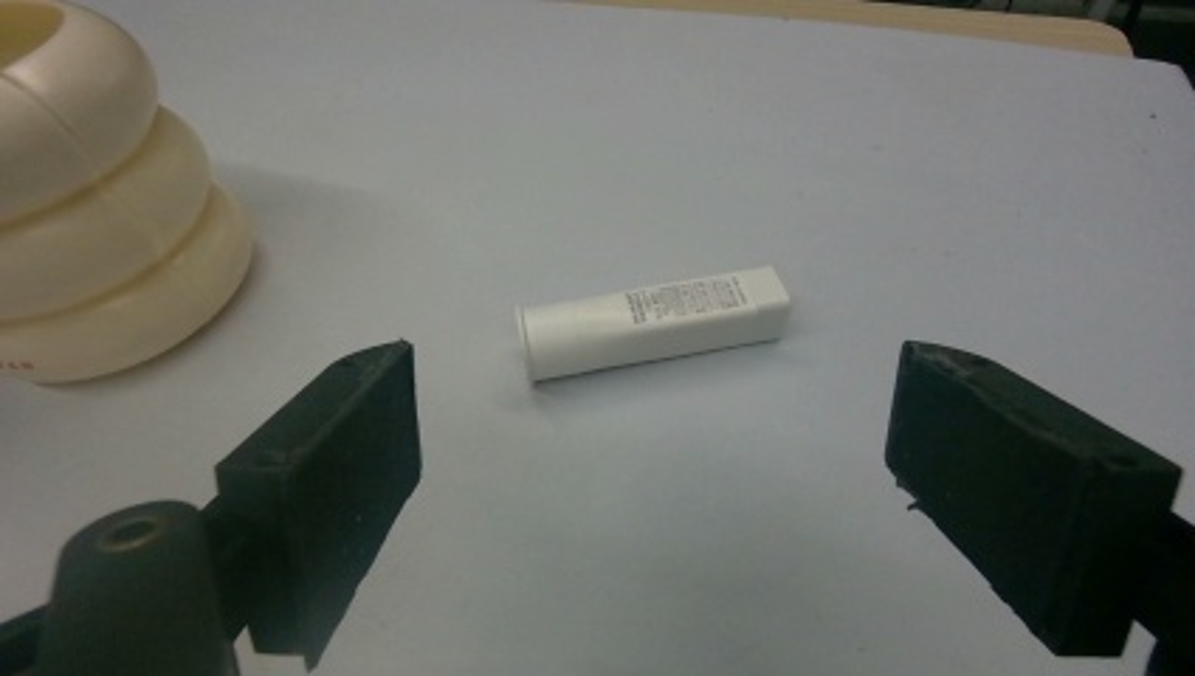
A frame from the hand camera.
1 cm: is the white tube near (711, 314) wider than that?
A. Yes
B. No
A.
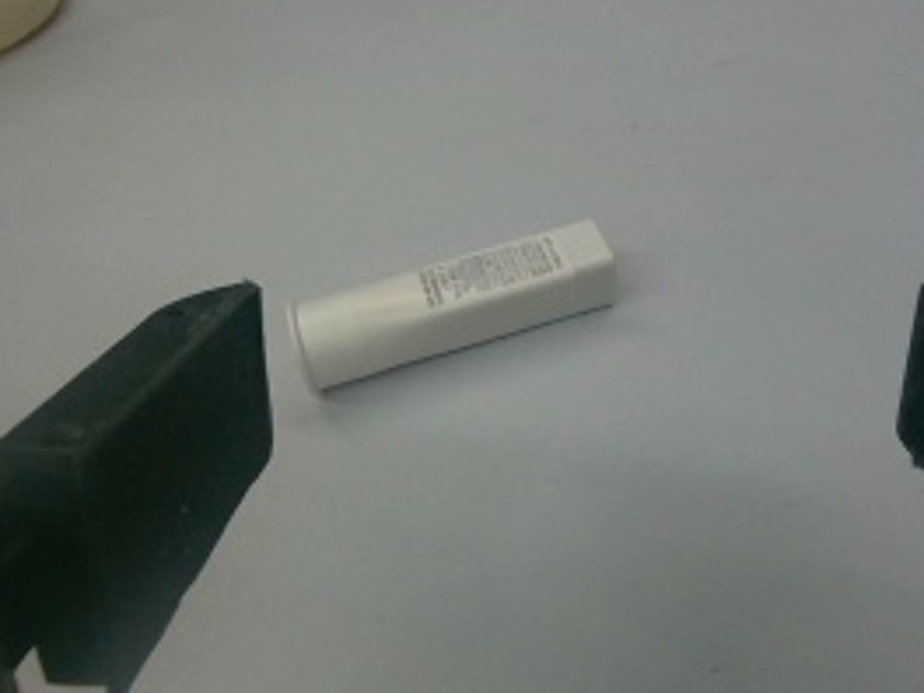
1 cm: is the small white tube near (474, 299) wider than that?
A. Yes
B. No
A.
